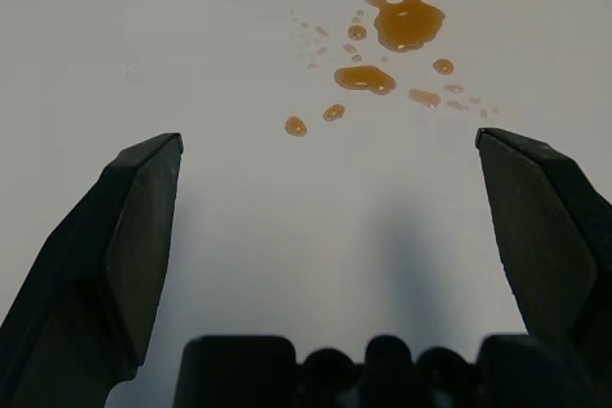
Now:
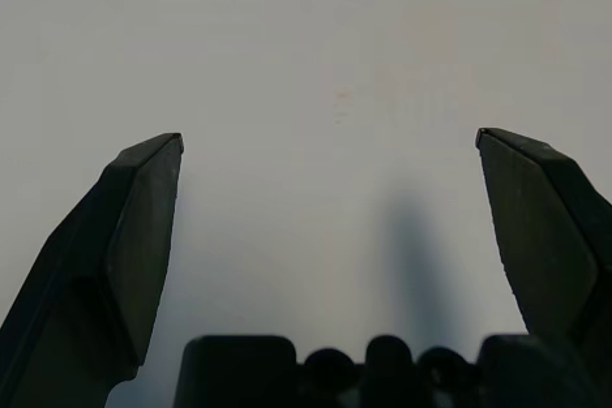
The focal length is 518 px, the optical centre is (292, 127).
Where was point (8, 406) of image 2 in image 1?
on the gripper
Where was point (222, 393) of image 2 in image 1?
on the gripper
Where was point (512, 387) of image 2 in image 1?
on the gripper
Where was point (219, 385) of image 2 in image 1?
on the gripper
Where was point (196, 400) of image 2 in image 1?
on the gripper
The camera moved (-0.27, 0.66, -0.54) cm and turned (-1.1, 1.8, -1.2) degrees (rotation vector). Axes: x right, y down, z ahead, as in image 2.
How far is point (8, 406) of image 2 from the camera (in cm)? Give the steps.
Match in image 1: it moves with the camera, so can't triangulate
Estimated depth: about 6.1 cm
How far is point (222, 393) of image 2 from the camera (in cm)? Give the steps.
Match in image 1: it moves with the camera, so can't triangulate
Estimated depth: about 5.8 cm
